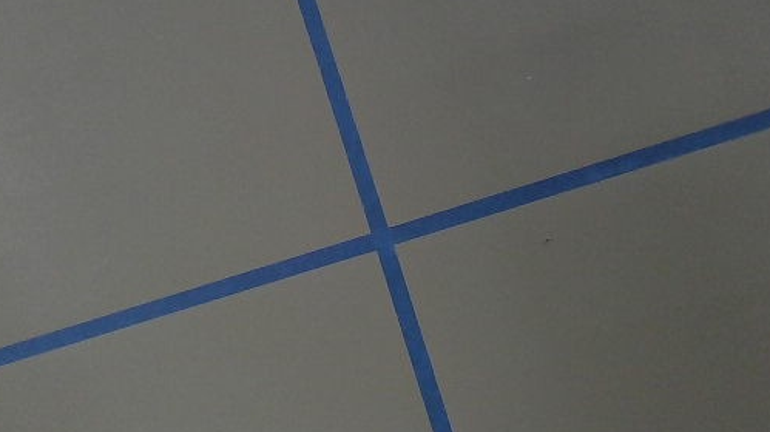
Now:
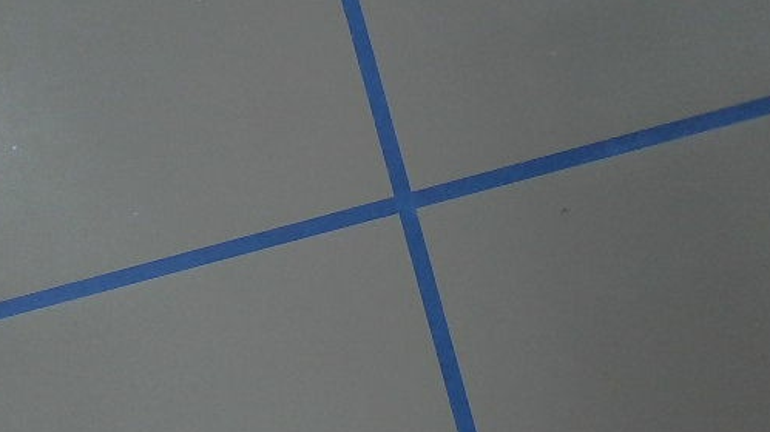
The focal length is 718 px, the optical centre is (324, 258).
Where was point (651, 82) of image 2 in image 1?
[634, 103]
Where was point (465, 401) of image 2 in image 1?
out of view
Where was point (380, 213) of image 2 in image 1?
[357, 251]
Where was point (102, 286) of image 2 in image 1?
[74, 337]
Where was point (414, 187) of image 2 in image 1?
[391, 223]
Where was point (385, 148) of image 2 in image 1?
[359, 183]
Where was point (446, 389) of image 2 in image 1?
[433, 431]
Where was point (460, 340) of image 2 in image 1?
[445, 380]
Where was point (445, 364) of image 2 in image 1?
[430, 406]
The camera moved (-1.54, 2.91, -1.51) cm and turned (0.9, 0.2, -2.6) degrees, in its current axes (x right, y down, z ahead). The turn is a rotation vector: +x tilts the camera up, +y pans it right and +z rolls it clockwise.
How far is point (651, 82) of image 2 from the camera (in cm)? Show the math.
Match in image 1: (634, 103)
Lens distortion: small
With the camera's turn undone = (634, 103) rotated by (-0.9, -0.2, 2.6) degrees = (636, 129)
Disparity in y = 129 - 82 = 47 px
Pixels from centre = 129 - 258 = -129 px
Depth = (focal length * move down - pixels from centre * move ahead) / disparity = (718 * 2.91 - (-129) * (-1.51)) / 47 = (2089.38 - 194.79) / 47 = 1894.59 / 47 = 40.3 cm
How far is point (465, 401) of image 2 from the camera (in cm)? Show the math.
Match in image 1: out of view, so can't triangulate
Estimated depth ~ 39.9 cm
